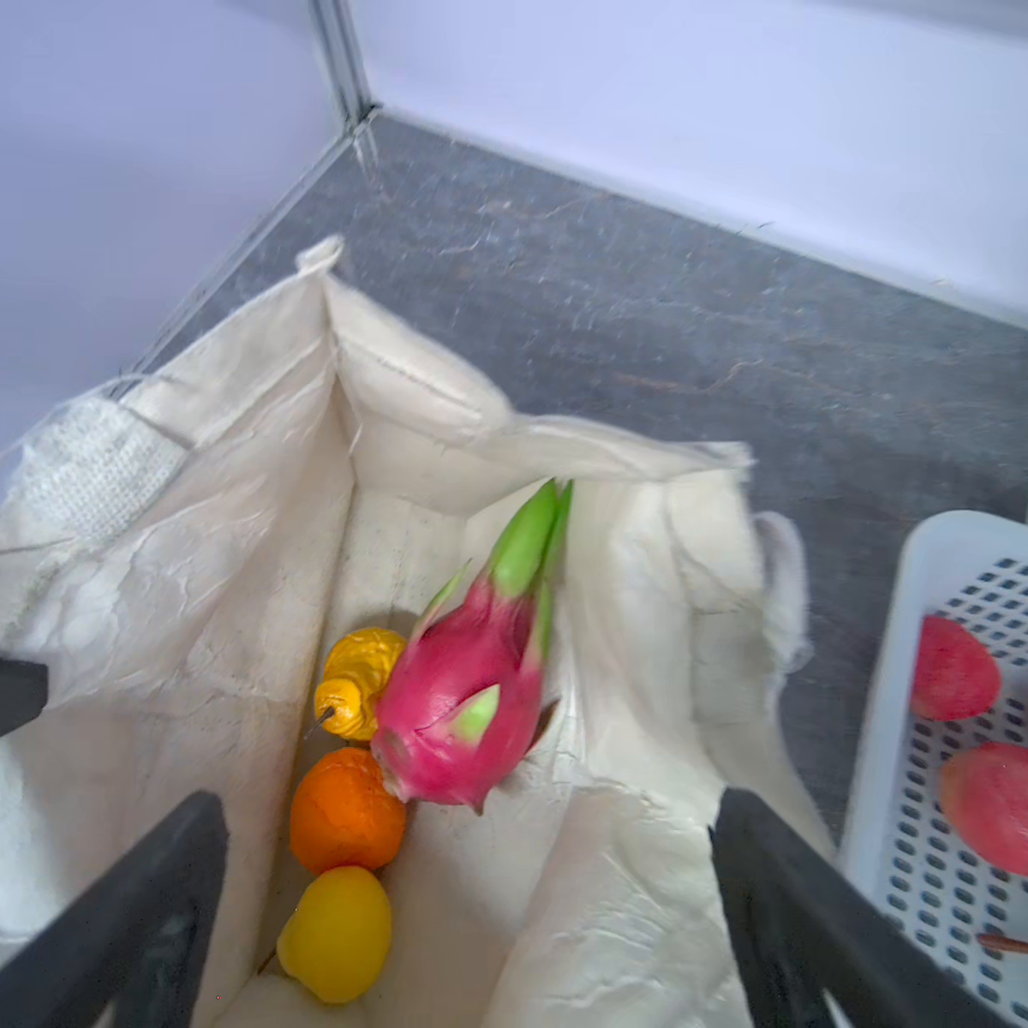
Would tapping the yellow fruit @ column 337, row 933 from the left move it closer to the middle of the image? Return JSON.
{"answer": "yes"}
Does the small leafy orange @ column 343, row 811 appear somewhere other than left of the photo's centre? Return JSON.
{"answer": "no"}
